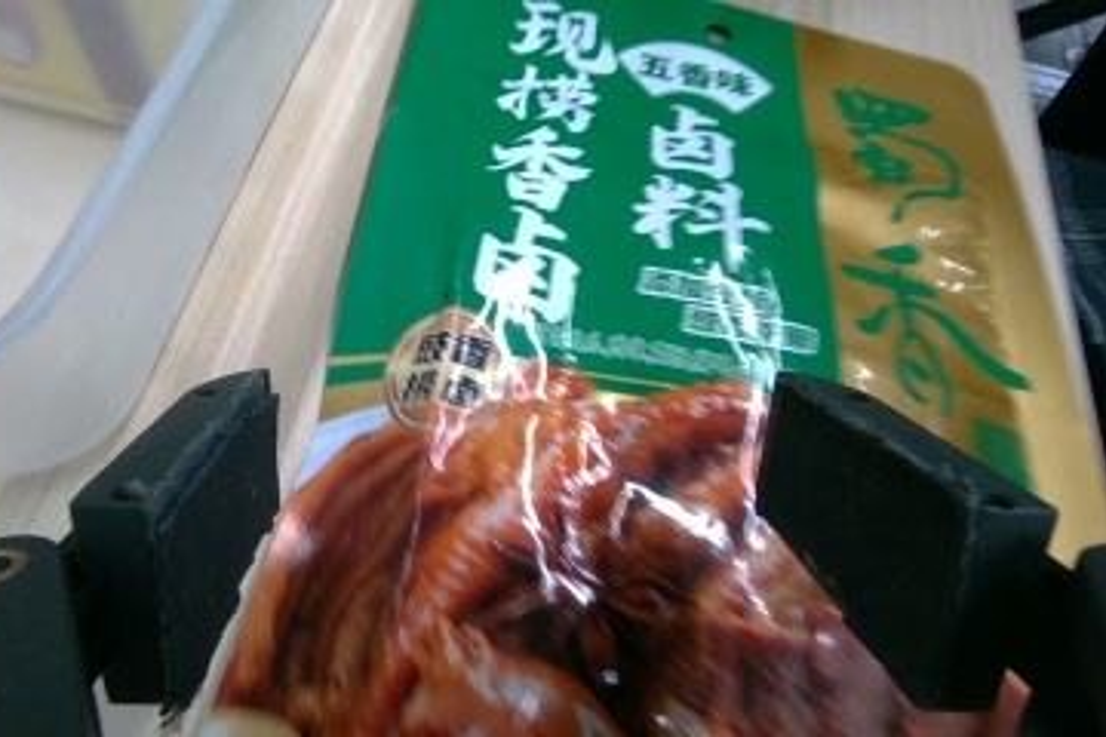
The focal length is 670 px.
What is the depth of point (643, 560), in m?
0.122
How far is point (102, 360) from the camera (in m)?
0.108
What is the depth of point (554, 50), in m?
0.175
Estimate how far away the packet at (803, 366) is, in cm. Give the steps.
Physical size: about 16.3 cm
Opposite edges: (330, 366), (1067, 366)
Size in pixels = 1067 - 330 = 737 px
Distance = focal length * physical size / size in pixels = 670 * 16.3 / 737 = 14.8 cm
